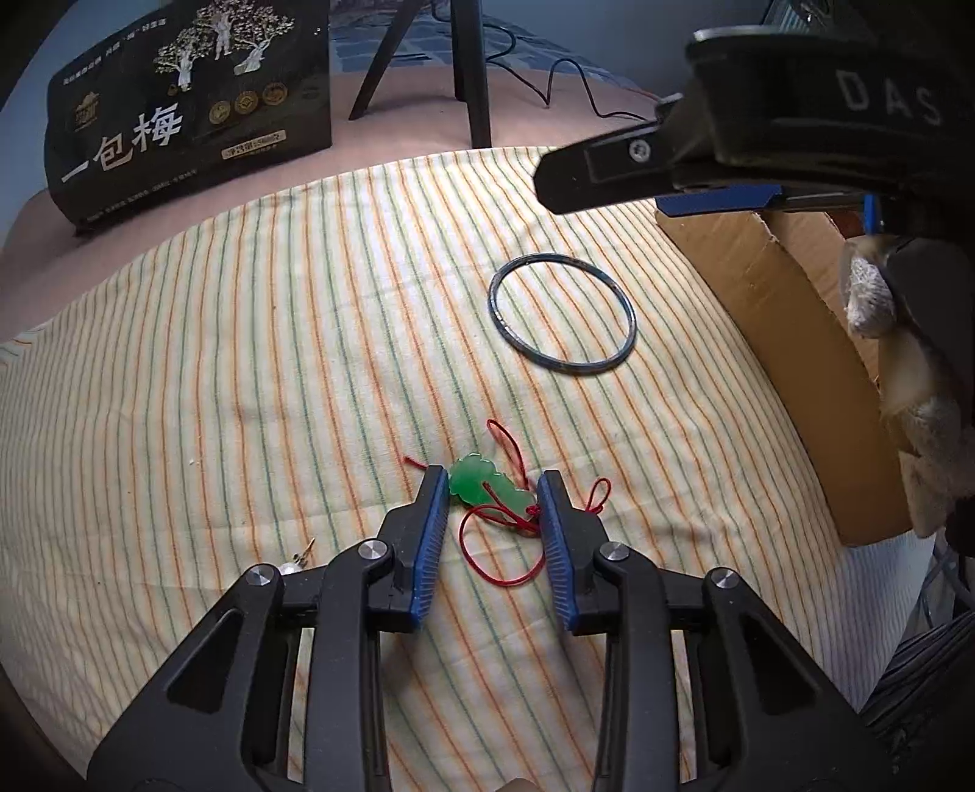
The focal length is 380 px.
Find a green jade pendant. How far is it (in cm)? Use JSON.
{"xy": [472, 471], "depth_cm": 12.1}
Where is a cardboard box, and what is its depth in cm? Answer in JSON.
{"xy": [780, 325], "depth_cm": 14.9}
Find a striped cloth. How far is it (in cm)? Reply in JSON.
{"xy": [231, 403], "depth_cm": 11.8}
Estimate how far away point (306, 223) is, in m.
0.165
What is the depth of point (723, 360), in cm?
16.8
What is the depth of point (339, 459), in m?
0.117
